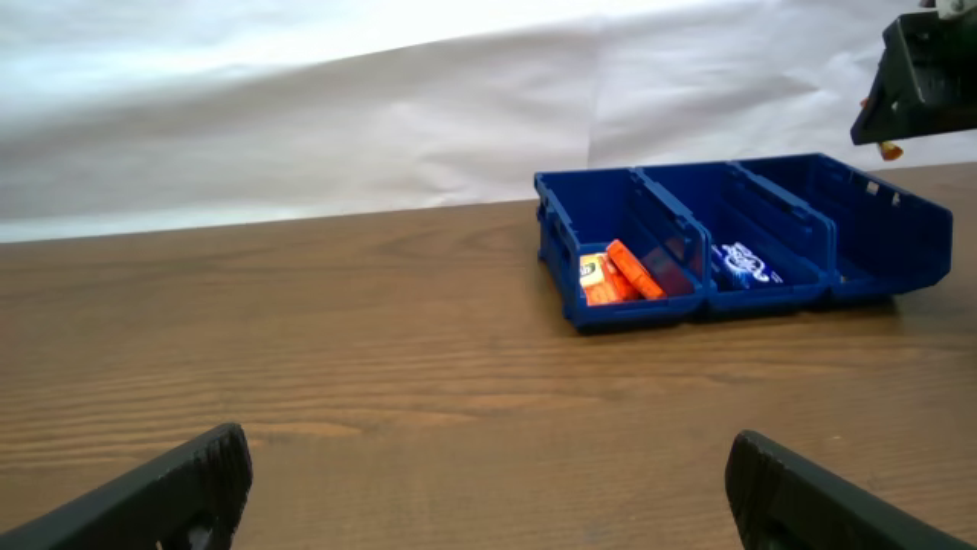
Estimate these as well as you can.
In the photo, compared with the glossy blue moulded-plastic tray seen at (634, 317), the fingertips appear lower.
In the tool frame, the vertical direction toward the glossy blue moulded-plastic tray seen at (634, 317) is down.
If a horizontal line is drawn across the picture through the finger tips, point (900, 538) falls below it.
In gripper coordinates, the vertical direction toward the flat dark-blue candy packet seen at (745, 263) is down.
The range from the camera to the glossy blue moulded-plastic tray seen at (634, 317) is 14.8in.
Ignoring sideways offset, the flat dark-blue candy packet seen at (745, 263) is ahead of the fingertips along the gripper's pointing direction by 12.7in.
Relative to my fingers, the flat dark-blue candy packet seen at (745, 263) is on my right.
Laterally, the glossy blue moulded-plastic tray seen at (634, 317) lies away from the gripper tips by 4.0in right.
